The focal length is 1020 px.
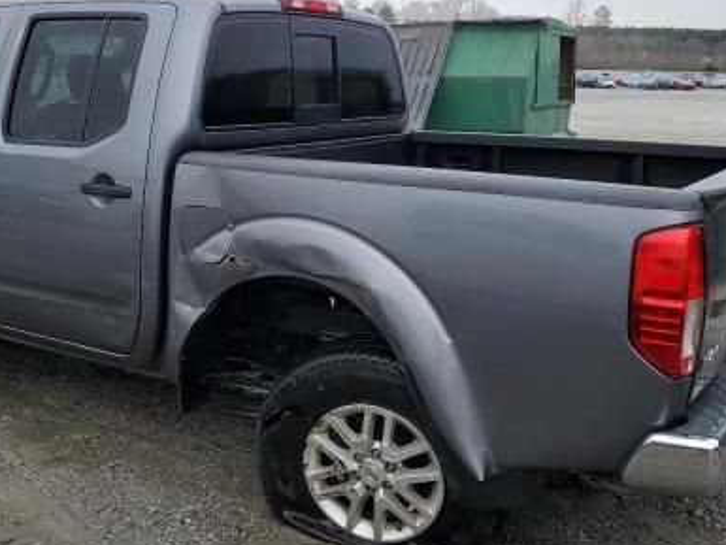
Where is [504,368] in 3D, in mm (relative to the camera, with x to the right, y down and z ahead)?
(416, 285, 3046)

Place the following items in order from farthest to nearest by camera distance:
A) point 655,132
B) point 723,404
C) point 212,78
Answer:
1. point 655,132
2. point 212,78
3. point 723,404

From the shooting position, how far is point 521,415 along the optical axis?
3061 millimetres

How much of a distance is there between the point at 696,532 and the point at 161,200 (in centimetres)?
232

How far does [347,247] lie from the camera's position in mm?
3274

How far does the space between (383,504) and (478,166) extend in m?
2.14

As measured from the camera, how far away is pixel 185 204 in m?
3.66

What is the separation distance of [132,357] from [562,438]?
1764mm

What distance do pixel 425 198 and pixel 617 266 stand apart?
2.02 ft

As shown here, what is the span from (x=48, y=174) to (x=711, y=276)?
2.50 meters

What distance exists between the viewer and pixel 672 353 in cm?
284

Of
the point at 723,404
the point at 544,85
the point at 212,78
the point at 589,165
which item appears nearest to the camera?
the point at 723,404

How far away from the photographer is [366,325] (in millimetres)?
3573

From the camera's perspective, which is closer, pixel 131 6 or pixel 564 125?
pixel 131 6

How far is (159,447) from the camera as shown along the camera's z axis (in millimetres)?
4383

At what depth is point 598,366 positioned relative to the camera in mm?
2911

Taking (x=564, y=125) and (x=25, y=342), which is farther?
(x=564, y=125)

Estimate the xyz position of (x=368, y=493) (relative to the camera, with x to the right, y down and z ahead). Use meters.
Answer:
(0.02, 0.75, 3.48)

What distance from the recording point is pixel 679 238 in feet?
9.08

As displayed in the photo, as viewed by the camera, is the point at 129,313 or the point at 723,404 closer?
the point at 723,404

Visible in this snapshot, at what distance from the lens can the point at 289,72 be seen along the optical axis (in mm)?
4347

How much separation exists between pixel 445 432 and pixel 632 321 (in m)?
0.67

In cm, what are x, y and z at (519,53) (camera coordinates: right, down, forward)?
(171, -241, 1140)
